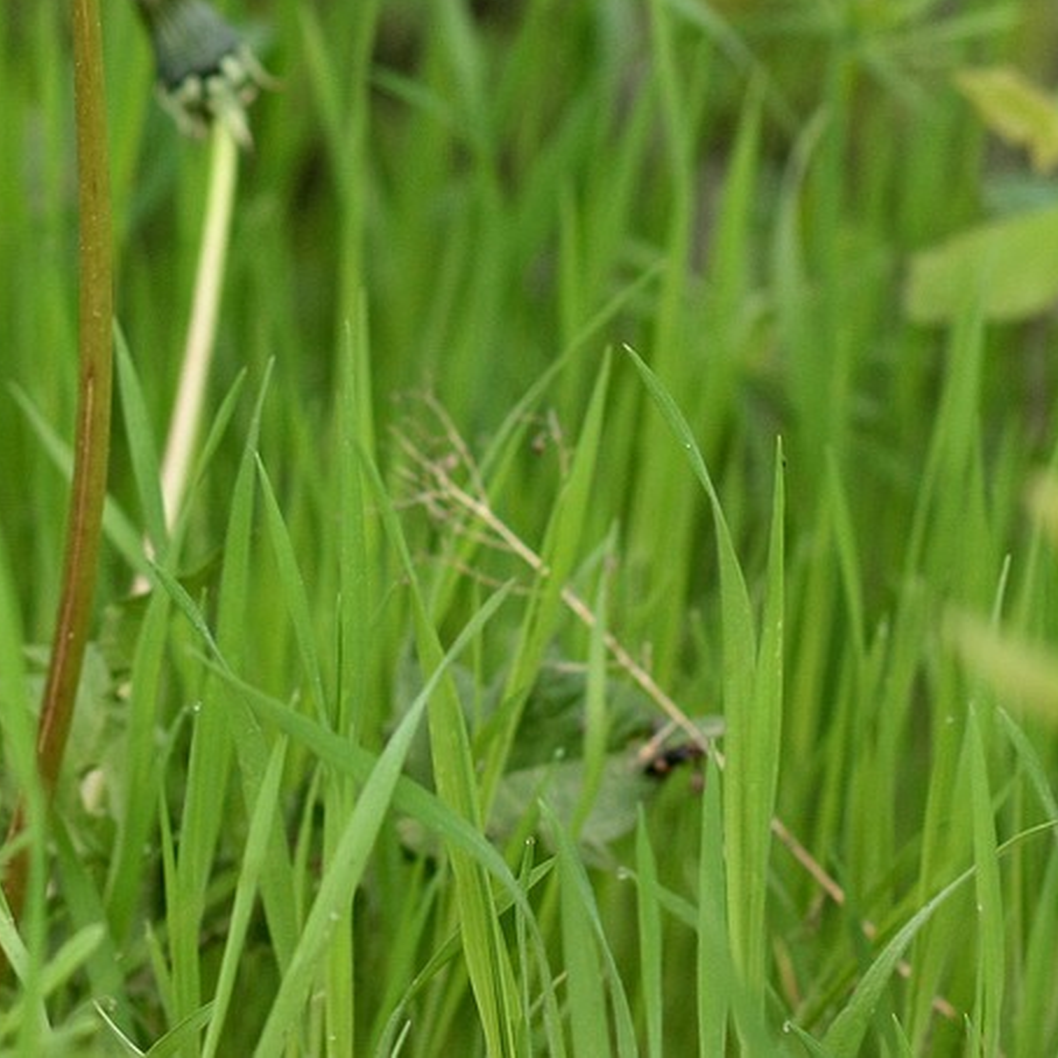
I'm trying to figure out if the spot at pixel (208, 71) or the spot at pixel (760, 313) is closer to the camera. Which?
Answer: For the spot at pixel (208, 71) versus the spot at pixel (760, 313), closer to the camera is the spot at pixel (208, 71).
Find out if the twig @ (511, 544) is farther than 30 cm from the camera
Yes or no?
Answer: Yes.
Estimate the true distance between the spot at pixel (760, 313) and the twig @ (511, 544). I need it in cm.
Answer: The real-world distance between the spot at pixel (760, 313) and the twig @ (511, 544) is approximately 11.8 cm.
